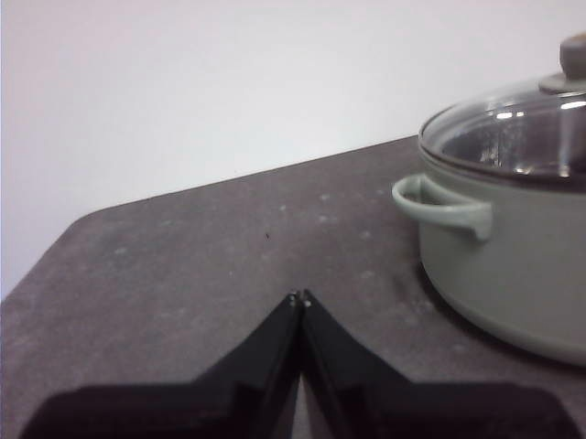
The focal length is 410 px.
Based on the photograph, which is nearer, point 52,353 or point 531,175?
point 531,175

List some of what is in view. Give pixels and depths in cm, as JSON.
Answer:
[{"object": "lid", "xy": [513, 128], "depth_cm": 37.2}]

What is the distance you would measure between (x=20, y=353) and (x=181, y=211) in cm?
32.8

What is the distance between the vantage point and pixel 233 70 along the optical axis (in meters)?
0.731

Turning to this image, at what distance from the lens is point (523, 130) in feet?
1.217

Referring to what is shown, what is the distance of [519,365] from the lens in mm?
285

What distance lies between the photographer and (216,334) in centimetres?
38.2

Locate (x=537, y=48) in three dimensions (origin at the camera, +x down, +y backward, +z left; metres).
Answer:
(-0.321, -0.777, -0.442)

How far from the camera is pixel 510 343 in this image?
285 millimetres

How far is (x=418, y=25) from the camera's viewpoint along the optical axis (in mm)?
735

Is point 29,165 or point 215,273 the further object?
point 29,165

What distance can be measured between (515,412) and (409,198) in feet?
0.836

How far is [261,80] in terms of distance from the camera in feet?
2.445

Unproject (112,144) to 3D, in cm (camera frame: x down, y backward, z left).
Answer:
(-13.7, -75.2, 33.8)

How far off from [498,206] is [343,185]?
0.418 m

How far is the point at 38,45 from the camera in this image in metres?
0.669

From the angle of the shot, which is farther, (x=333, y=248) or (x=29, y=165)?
(x=29, y=165)

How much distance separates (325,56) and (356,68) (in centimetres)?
6.2
